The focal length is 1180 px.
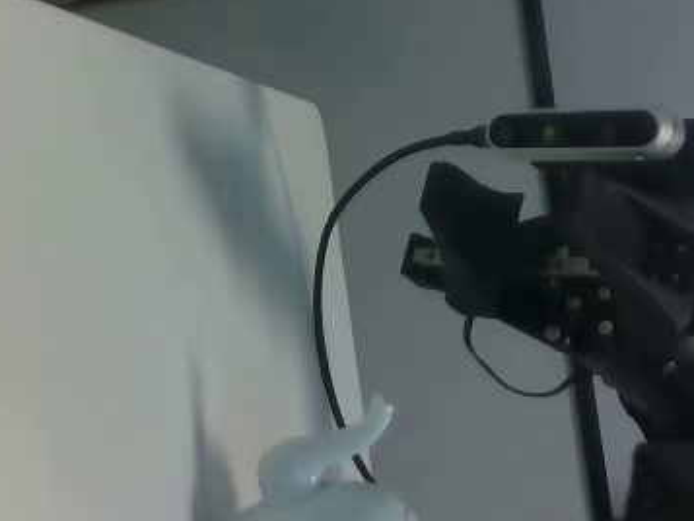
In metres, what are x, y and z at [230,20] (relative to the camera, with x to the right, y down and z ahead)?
(-0.154, -0.317, 1.536)

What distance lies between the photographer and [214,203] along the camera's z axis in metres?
0.549

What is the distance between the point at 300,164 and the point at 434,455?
2.458 ft

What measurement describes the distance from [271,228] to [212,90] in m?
0.112

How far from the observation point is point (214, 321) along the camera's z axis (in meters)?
0.525

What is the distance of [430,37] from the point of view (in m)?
1.460

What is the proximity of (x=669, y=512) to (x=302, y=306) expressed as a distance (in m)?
0.605

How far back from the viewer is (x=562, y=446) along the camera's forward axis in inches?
54.73

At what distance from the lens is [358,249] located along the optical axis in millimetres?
1462

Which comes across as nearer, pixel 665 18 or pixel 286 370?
pixel 286 370

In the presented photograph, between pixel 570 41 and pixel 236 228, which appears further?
pixel 570 41

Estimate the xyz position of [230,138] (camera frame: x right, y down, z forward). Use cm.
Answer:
(-5.9, -6.1, 59.2)

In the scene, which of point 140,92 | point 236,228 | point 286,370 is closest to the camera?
point 140,92

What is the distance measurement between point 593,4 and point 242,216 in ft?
2.959

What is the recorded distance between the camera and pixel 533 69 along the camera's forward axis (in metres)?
1.396

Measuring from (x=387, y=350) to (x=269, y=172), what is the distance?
803mm

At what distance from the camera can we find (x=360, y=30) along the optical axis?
1.485m

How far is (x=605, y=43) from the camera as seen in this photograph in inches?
54.29

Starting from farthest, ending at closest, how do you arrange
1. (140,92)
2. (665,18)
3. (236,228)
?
1. (665,18)
2. (236,228)
3. (140,92)

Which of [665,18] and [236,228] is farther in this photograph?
[665,18]

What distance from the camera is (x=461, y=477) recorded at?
4.662 ft

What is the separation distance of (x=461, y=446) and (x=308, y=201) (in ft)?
2.369

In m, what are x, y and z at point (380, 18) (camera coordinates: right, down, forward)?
(0.042, -0.305, 1.478)
